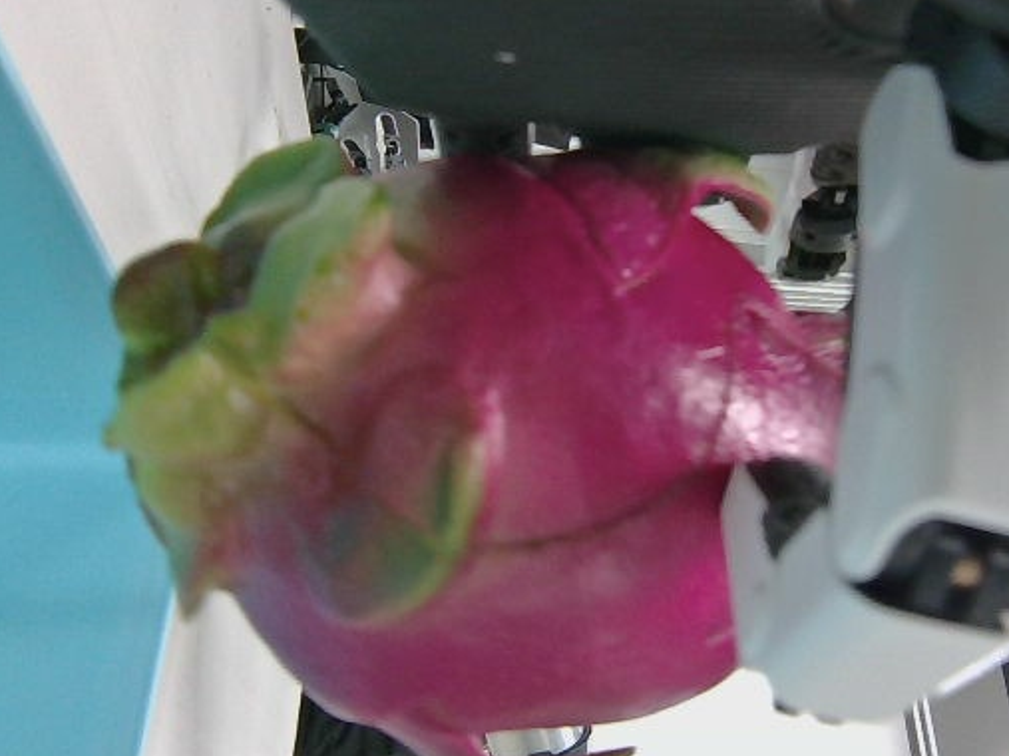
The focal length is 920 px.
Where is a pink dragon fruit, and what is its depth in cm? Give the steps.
Pixel: (442, 404)
Endpoints: (131, 458), (727, 479)
Size in pixels = √((727 − 131)² + (479 − 458)²) = 596 px
Real size ≈ 6.5 cm
Distance from the camera = focal length × real size / size in pixels = 920 × 6.5 / 596 = 10.0 cm
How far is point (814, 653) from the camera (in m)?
0.085
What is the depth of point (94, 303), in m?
0.275
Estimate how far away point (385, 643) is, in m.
0.106
